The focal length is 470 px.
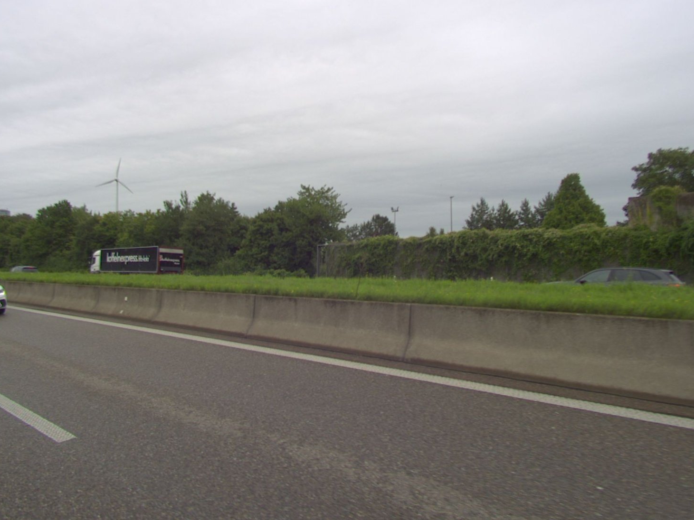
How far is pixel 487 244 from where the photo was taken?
3593 centimetres

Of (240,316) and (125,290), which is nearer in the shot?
(240,316)

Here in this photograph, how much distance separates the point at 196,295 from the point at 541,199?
48804 mm

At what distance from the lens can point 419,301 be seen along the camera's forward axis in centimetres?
715

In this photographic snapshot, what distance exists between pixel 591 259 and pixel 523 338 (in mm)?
29222

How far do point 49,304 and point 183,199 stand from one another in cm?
5790

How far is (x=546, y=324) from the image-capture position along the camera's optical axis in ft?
19.4

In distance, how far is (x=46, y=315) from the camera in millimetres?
13598

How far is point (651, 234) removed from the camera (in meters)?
29.6

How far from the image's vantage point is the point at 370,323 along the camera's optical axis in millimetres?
7407

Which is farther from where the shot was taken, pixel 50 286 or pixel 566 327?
pixel 50 286

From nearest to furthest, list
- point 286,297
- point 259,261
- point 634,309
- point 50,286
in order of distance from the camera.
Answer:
point 634,309 → point 286,297 → point 50,286 → point 259,261

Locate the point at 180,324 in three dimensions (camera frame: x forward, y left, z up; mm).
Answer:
(10406, 3733, -1412)

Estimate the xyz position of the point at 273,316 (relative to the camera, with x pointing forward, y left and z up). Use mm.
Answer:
(8775, 1378, -1022)

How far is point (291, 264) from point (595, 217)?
3024cm

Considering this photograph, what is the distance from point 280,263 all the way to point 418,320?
47.4m

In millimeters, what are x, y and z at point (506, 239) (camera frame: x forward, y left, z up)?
(35011, -11493, 1446)

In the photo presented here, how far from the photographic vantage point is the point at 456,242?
37133 millimetres

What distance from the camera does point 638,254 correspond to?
30.3 m

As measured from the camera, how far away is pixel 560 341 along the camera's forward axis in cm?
570

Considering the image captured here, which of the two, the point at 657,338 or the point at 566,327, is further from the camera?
the point at 566,327

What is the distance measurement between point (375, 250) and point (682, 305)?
36.9 m

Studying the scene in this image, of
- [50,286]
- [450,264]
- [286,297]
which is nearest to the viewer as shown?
[286,297]
